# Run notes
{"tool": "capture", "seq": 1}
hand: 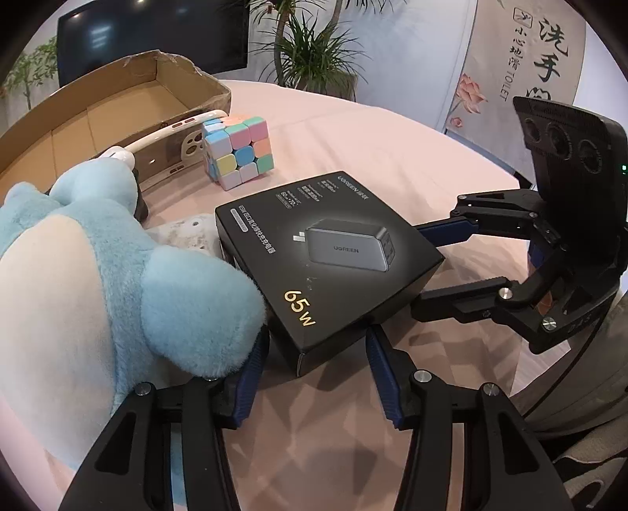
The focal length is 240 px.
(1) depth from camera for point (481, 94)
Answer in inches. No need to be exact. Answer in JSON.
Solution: {"value_in": 44}
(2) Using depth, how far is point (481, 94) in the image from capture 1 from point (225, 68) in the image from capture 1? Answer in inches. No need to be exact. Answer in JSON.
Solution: {"value_in": 70}
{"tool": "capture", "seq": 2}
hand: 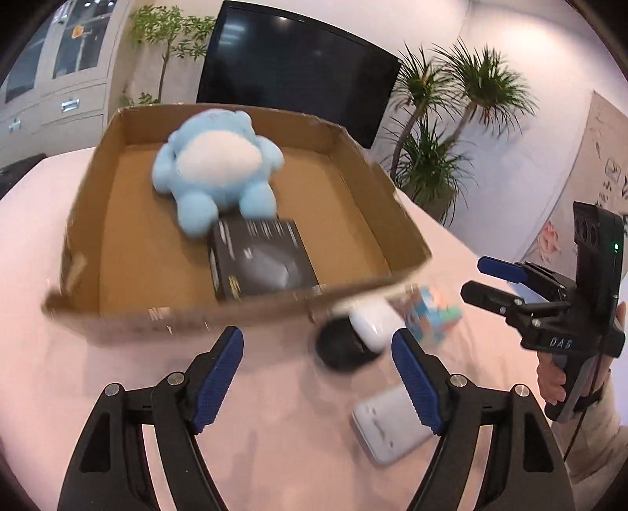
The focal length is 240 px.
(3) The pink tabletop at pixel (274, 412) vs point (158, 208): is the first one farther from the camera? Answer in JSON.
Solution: {"value": false}
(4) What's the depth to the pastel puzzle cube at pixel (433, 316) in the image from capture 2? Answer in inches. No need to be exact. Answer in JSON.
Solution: {"value_in": 10}
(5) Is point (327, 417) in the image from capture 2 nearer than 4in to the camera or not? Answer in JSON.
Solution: {"value": false}
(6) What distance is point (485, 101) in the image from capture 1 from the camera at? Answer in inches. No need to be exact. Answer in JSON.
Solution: {"value_in": 45}
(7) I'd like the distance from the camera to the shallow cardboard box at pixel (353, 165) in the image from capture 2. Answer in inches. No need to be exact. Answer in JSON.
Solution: {"value_in": 18}
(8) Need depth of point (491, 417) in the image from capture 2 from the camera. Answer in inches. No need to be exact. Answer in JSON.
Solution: {"value_in": 2}
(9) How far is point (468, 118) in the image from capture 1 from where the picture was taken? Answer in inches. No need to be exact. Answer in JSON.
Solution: {"value_in": 52}
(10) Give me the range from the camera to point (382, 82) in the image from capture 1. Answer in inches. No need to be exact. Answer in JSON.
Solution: {"value_in": 57}
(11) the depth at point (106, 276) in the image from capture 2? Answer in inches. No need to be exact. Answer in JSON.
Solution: {"value_in": 7}
